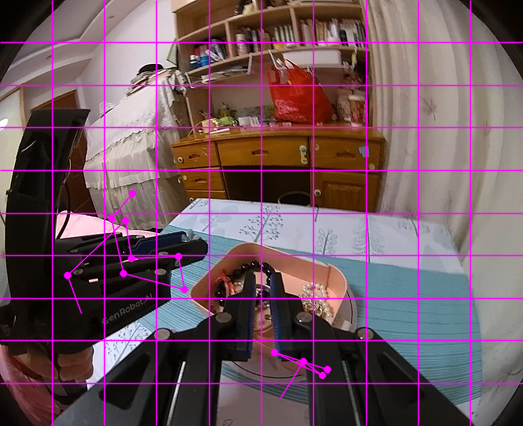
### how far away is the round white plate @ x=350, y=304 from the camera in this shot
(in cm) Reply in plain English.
The camera is 24.1cm from the round white plate @ x=350, y=304.

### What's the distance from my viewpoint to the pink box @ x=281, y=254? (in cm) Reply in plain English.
The depth is 28.2cm.

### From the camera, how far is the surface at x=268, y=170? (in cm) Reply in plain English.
That's 139.7cm.

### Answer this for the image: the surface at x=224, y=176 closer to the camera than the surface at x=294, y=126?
Nope

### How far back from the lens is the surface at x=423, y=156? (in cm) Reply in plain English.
I'd estimate 40.9cm.

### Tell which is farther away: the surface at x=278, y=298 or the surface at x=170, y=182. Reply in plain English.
The surface at x=170, y=182, I'd say.

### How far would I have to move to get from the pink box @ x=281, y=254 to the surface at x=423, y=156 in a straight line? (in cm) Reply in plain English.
approx 51.0cm

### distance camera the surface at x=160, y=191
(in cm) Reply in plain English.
Approximately 121.4cm.

